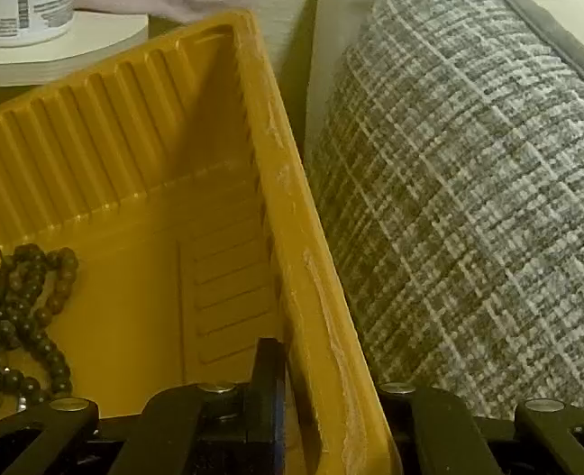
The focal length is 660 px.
depth of the spot at pixel 337,328
[1] 18.1 centimeters [2] 28.6 centimeters [3] 11.5 centimeters [4] 45.2 centimeters
[3] 11.5 centimeters
Say the depth of the spot at pixel 75,122.
[1] 30.9 centimeters [2] 56.6 centimeters
[1] 30.9 centimeters
distance from camera to the spot at pixel 516,288?
[1] 36.1 centimeters [2] 12.8 centimeters [3] 60.6 centimeters [4] 21.5 centimeters
[4] 21.5 centimeters
So how far away from us is the spot at pixel 538,148 in this picture?
[1] 36.5 centimeters [2] 14.5 centimeters [3] 23.0 centimeters [4] 9.2 centimeters
[3] 23.0 centimeters
What depth does the camera see the spot at pixel 89,13 at?
[1] 55.7 centimeters [2] 36.1 centimeters
[2] 36.1 centimeters
The spot at pixel 483,376 or the spot at pixel 270,443: which one is farther away from the camera?
[1] the spot at pixel 483,376 [2] the spot at pixel 270,443
[1] the spot at pixel 483,376
How long would a straight line from the spot at pixel 483,376 to the spot at pixel 270,443 be?
[1] 29.8 centimeters [2] 14.5 centimeters
[2] 14.5 centimeters
